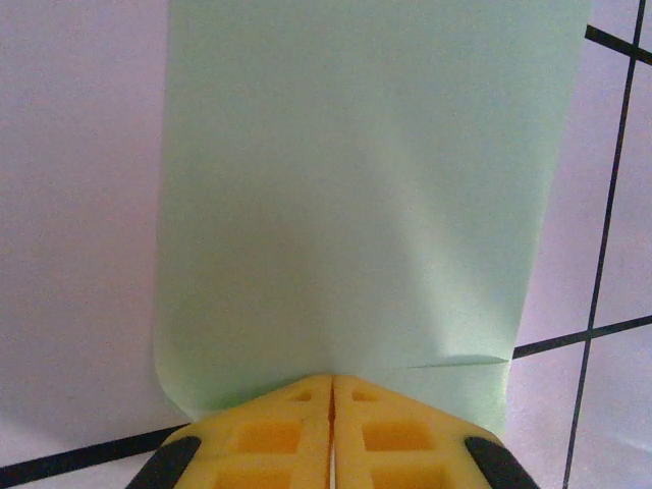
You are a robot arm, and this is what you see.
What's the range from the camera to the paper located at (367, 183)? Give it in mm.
Looks like 90 mm.

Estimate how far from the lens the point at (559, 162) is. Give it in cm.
Around 12.4 cm.

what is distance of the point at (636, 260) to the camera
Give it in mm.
159 mm, roughly.

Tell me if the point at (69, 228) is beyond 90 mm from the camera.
no

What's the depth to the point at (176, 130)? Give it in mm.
Its depth is about 69 mm.

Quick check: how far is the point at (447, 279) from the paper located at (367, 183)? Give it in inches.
1.5 in

